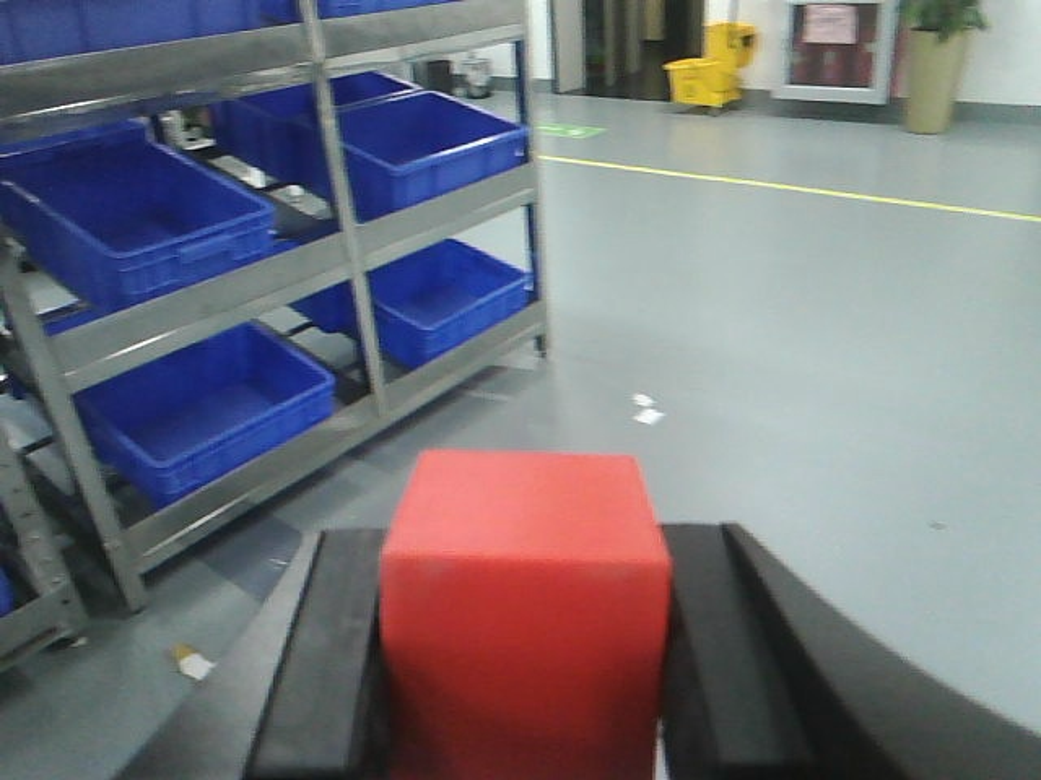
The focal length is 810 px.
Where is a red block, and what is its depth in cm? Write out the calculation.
Position in the image: (526, 577)
Edges: (381, 615), (667, 615)
Apparent span = 667 − 381 = 286 px
Physical span ≈ 3.1 cm
Depth = focal length × physical span ÷ apparent span = 810 × 3.1 ÷ 286 = 8.8 cm
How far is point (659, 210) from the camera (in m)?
3.43
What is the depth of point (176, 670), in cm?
142.4
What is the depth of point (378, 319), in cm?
201.9
